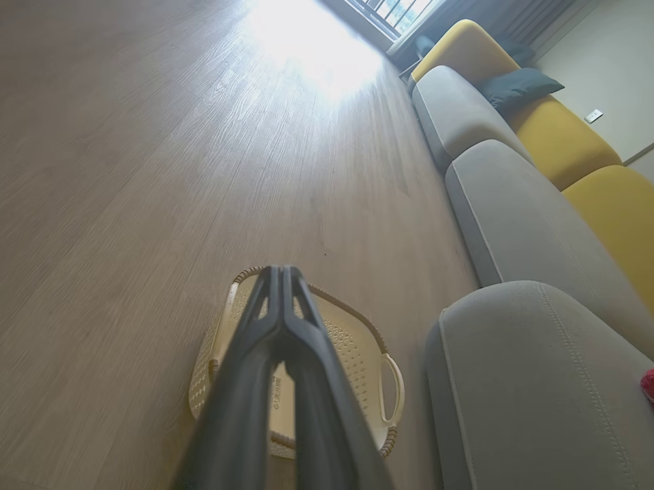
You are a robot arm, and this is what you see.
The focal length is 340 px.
I'm wondering how far the seat @ column 537, row 395 is from pixel column 144, row 118.
Answer:
Roughly 0.97 m.
How far do you reckon pixel column 306, row 39 is from pixel column 60, row 258?
Answer:
Roughly 1.96 m.
Checking: how far is pixel column 470, row 24 from pixel column 489, row 55?
Answer:
Roughly 0.26 m.
